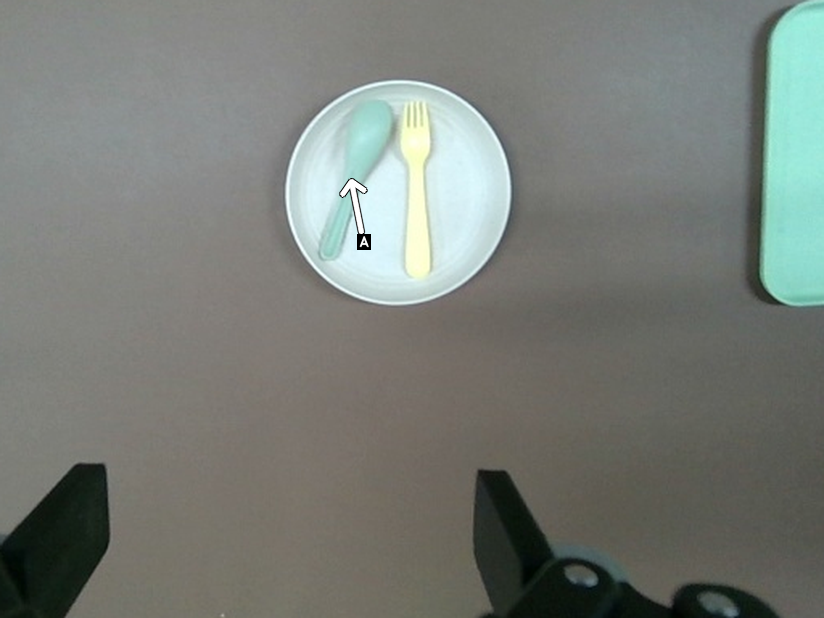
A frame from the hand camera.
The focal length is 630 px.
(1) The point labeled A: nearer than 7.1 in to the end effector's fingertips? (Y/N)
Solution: N.
